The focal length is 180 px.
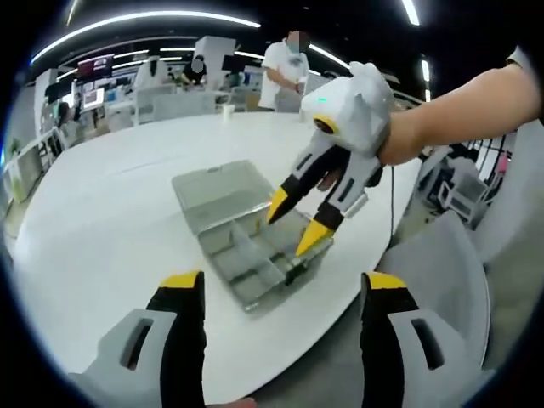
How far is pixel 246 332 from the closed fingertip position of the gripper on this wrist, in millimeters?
124

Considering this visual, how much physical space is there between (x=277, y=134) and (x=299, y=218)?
63.8 centimetres

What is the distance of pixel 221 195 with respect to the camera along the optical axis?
298mm

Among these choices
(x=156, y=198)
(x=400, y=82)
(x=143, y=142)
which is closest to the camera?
(x=156, y=198)

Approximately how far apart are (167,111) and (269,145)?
2.518 feet

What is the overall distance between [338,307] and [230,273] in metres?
0.162

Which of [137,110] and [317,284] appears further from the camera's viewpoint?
[137,110]

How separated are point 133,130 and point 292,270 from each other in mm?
1068

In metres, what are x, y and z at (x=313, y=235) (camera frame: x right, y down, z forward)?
(0.035, 0.040, 0.184)

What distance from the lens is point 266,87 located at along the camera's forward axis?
140.1 cm

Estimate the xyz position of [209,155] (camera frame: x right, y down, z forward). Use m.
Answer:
(-0.221, -0.134, 0.532)

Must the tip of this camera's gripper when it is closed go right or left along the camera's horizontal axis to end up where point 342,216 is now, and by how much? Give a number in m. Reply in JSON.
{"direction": "right", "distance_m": 0.066}

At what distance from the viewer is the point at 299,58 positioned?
4.069ft

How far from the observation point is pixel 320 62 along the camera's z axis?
3.673 meters

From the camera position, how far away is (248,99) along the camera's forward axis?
9.375ft

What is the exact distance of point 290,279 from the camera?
0.211m

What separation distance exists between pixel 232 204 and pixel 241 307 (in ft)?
0.539

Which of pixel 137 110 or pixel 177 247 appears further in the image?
pixel 137 110

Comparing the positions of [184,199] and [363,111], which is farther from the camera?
[184,199]

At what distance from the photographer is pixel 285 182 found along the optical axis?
8.60 inches

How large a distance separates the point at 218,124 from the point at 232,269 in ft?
2.714

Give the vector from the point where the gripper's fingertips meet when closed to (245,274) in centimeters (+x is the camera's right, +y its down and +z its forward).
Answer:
(-4.6, 5.7, 11.2)

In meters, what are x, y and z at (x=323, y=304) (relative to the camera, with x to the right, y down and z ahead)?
(0.061, 0.149, 0.215)

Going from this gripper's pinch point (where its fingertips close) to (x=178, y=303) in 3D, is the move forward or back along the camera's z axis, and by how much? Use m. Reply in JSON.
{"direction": "back", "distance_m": 0.060}

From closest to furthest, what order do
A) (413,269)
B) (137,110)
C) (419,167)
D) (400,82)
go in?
1. (413,269)
2. (419,167)
3. (137,110)
4. (400,82)

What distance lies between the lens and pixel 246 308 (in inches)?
7.66

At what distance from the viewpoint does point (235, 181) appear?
32.8cm
